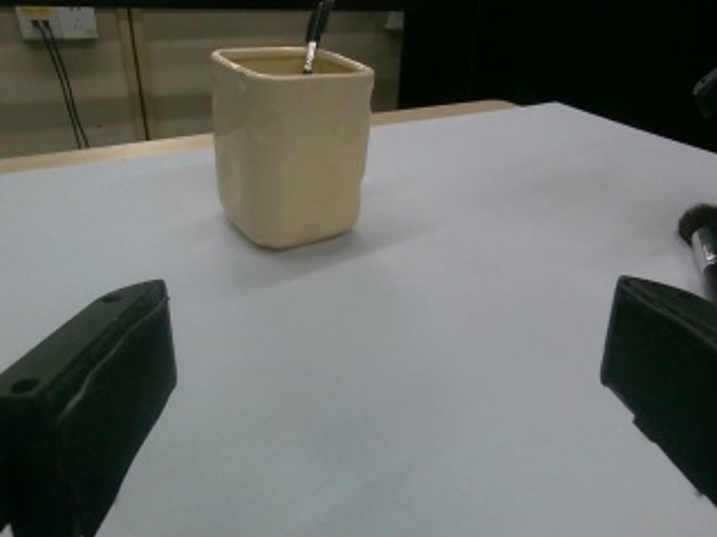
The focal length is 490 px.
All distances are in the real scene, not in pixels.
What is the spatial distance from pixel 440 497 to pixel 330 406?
5.9 centimetres

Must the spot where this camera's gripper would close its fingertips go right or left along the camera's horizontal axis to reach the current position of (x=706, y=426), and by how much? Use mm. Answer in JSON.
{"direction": "right", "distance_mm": 47}

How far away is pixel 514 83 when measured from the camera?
1.395 meters

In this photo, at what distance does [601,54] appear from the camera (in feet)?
3.763

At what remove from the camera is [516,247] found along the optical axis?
349 millimetres

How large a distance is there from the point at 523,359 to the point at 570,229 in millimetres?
171

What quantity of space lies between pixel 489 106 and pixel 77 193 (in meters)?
0.597

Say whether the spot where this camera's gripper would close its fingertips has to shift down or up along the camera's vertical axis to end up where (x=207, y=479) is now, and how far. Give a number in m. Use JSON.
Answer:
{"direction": "down", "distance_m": 0.071}

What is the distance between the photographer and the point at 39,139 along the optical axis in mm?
1255

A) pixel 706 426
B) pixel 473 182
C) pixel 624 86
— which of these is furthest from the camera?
pixel 624 86

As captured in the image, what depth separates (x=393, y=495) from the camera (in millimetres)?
181

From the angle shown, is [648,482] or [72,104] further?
[72,104]

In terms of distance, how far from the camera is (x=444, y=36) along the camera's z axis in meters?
1.419

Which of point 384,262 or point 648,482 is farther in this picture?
point 384,262

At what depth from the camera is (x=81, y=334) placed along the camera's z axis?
0.070m

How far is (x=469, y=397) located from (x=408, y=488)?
0.058m

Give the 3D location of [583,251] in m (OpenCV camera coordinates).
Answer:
(0.161, -0.012, 0.354)

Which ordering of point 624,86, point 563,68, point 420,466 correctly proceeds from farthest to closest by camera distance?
1. point 563,68
2. point 624,86
3. point 420,466

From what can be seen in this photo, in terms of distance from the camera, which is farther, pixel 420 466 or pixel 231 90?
pixel 231 90

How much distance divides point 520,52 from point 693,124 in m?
0.513

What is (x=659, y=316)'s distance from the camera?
0.272 feet

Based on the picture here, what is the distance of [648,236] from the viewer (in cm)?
38.4

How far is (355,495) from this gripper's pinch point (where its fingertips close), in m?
0.101

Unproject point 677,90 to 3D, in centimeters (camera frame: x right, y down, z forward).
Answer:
(65.6, -36.7, 101.7)

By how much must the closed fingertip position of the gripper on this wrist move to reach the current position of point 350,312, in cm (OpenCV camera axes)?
(-1.0, 1.7, 15.5)

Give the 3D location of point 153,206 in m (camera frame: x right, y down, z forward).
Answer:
(-0.149, -0.045, 0.347)

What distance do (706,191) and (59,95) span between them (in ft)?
4.605
